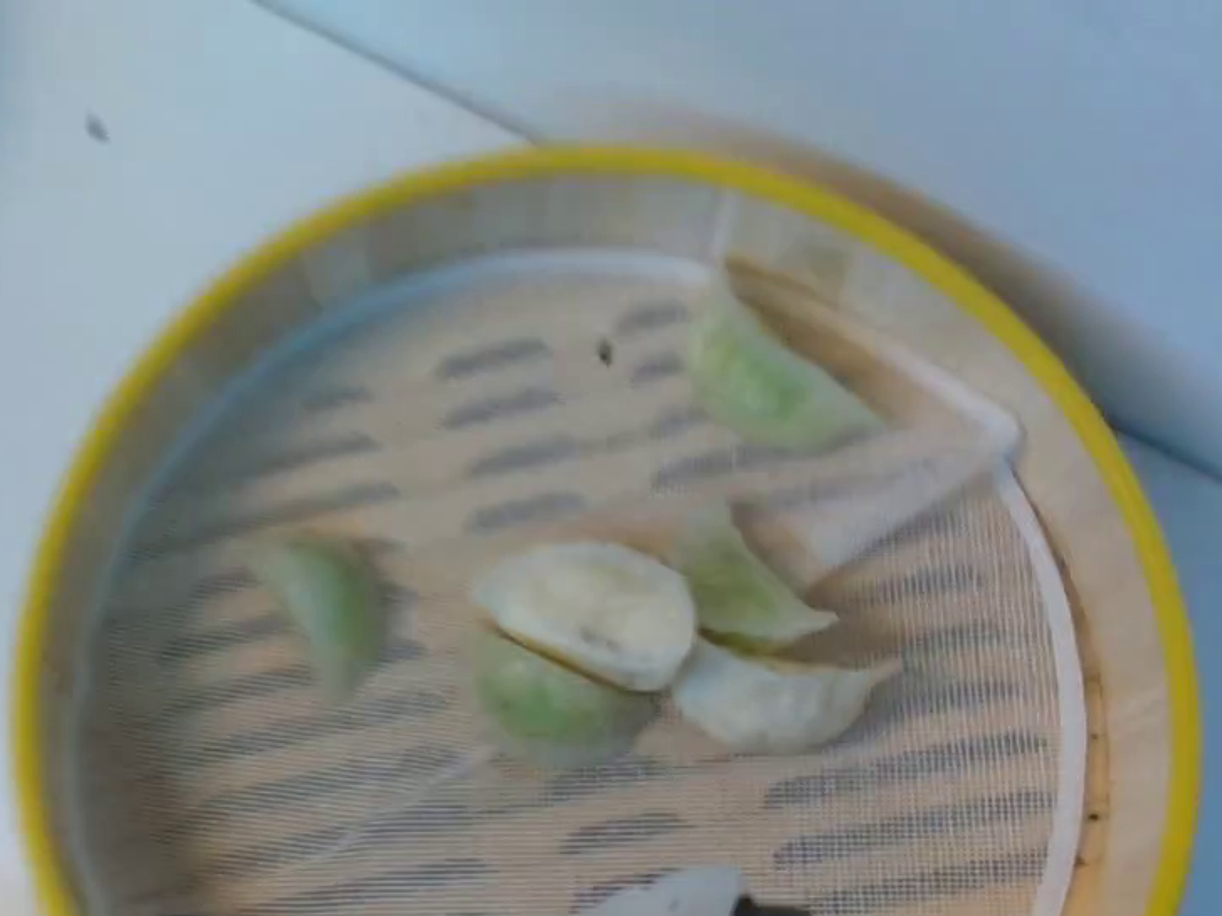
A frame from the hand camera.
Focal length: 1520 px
- Horizontally in the photo, is the path from the pale green dumpling at (769, 392) to the whitish dumpling at (582, 599) to the right or to the left?
= left
- Consider the pale green dumpling at (769, 392). Is the steamer basket at (410, 392) to its right or its left in the image?
= left
- which way does the whitish dumpling at (582, 599) move in the image to get to the pale green dumpling at (769, 392), up or down?
= up
